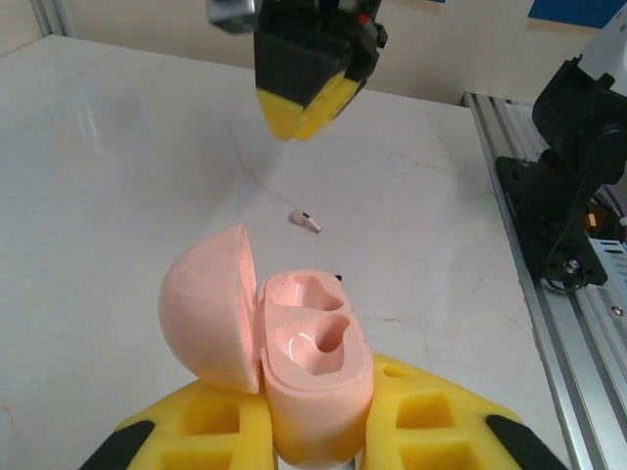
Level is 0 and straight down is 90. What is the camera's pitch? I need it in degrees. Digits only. 44
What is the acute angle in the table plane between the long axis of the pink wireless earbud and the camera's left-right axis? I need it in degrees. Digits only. 38
